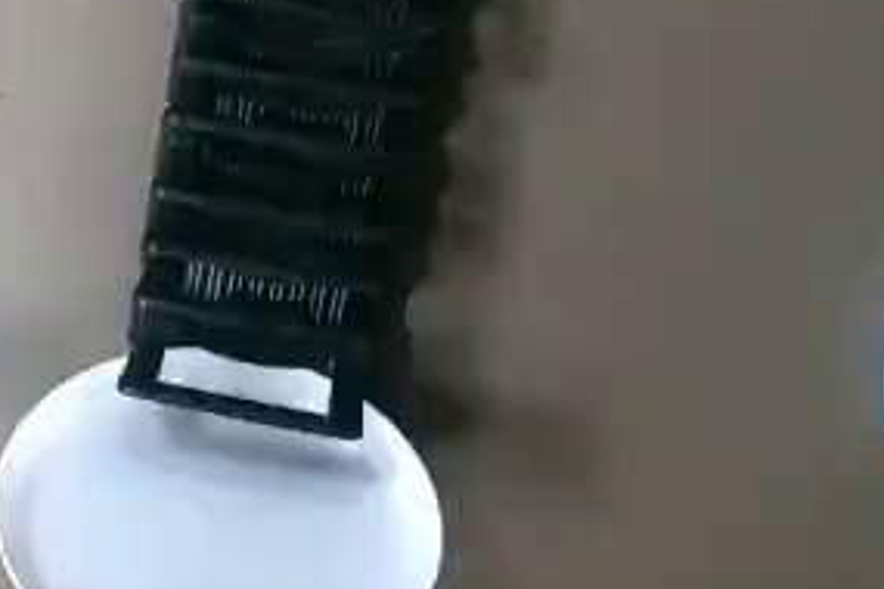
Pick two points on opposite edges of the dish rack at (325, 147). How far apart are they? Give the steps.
Actual size: about 13.1 cm
Edge pixels: (161, 127), (444, 163)
Size in pixels = sqrt((444 - 161)^2 + (163 - 127)^2) = 285 px
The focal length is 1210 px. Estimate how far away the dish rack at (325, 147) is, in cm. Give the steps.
Distance from the camera = focal length * actual size / size in pixels = 1210 * 13.1 / 285 = 55.6 cm
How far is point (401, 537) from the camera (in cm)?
50.9
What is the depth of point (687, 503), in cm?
58.8
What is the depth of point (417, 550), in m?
0.498
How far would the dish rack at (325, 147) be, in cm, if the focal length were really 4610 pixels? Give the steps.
Distance from the camera = focal length * actual size / size in pixels = 4610 * 13.1 / 285 = 211.9 cm
